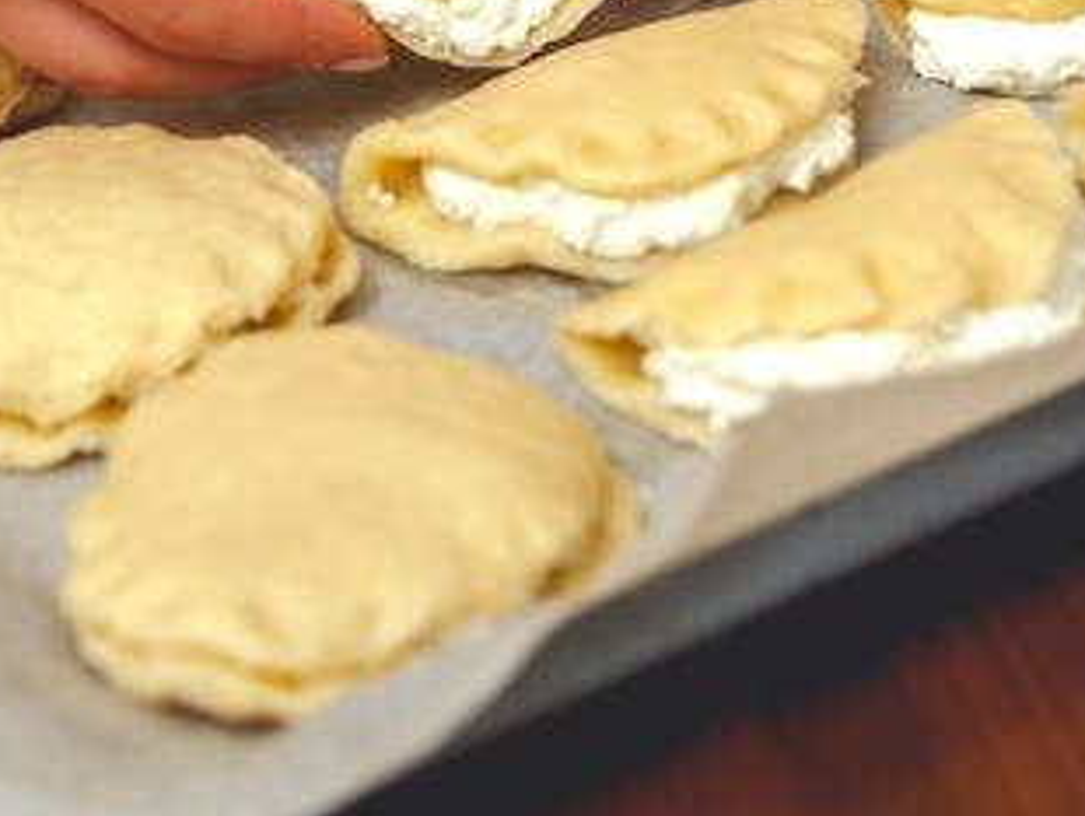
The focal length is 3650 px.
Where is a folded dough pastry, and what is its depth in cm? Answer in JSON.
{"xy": [323, 520], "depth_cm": 54.0}
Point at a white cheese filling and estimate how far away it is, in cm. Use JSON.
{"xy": [873, 348], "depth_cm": 58.9}
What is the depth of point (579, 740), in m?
0.538
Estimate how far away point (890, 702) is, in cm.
54.4
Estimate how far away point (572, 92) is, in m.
0.656
